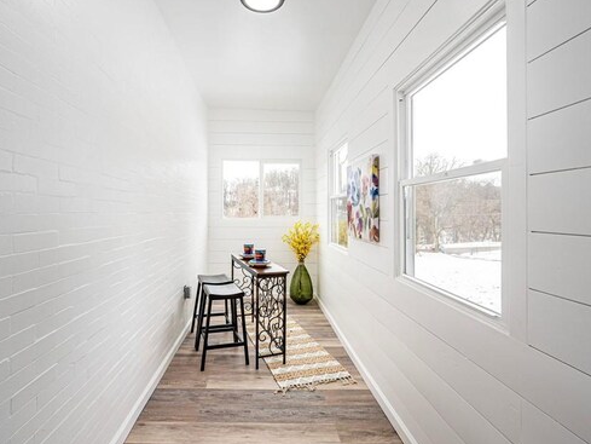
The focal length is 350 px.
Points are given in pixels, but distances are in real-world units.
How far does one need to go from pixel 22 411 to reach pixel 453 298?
1.65m

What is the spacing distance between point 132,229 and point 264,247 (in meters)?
2.99

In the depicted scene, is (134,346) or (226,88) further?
(226,88)

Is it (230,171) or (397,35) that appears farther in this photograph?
(230,171)

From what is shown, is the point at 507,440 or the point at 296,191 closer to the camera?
the point at 507,440

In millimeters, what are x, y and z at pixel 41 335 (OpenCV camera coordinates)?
(-858, 384, 1086)

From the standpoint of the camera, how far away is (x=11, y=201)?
94 cm

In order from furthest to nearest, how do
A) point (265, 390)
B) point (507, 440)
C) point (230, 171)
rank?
point (230, 171) → point (265, 390) → point (507, 440)

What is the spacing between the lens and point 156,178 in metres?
2.39

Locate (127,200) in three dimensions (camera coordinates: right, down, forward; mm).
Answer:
(-944, -122, 1847)

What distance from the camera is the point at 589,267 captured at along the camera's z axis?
937mm

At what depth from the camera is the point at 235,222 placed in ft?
15.9

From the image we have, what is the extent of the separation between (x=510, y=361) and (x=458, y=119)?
100 centimetres

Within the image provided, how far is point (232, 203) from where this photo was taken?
487 centimetres

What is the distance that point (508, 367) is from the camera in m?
1.21

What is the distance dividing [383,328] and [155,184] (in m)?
1.83

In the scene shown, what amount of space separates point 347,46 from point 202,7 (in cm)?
131

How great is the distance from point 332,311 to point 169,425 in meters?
2.23

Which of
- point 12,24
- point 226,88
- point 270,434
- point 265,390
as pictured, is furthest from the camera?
point 226,88

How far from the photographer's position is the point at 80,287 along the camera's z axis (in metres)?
1.34

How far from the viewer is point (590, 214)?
3.06ft

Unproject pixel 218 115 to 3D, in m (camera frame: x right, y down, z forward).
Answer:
(-1.10, -1.49, 4.76)

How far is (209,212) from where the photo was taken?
476 centimetres
